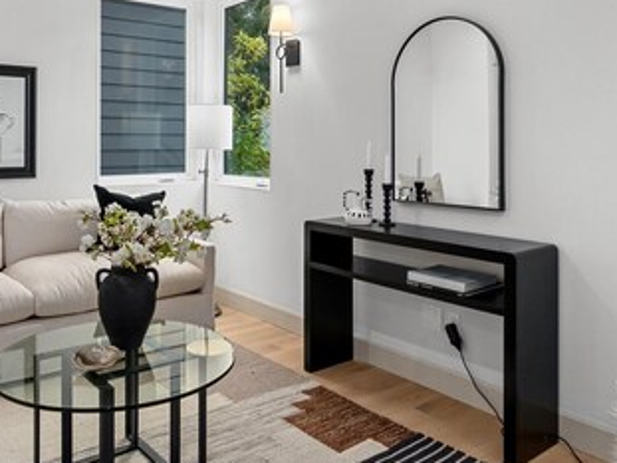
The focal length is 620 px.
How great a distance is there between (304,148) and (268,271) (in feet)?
2.91

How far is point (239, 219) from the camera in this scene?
4.46 metres

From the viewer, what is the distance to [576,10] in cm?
255

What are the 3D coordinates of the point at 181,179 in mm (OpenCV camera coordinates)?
(-992, -403, 4736)

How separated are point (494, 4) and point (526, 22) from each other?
181mm

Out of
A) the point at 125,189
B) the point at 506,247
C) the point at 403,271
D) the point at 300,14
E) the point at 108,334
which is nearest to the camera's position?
the point at 108,334

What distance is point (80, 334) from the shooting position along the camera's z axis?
2.43m

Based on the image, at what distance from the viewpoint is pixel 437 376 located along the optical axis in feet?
10.6

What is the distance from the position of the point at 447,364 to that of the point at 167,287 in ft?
5.08

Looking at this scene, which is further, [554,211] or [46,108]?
[46,108]

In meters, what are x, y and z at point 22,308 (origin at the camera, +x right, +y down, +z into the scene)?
(-1.40, 0.38, 2.96)

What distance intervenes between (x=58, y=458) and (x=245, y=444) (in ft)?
2.36

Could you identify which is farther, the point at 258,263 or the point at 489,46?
the point at 258,263

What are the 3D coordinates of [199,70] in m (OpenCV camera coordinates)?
(-0.87, -1.27, 4.77)

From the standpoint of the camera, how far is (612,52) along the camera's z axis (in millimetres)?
2473

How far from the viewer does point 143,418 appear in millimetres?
2722

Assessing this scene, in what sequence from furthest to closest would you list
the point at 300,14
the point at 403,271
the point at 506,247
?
the point at 300,14
the point at 403,271
the point at 506,247

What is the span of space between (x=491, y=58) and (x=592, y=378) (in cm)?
138

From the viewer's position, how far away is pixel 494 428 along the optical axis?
2.86 m

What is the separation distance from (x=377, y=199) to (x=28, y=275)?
1.92 metres

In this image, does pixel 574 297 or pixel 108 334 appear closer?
pixel 108 334

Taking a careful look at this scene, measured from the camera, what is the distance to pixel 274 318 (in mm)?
4156

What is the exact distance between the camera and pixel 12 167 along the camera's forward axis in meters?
3.82
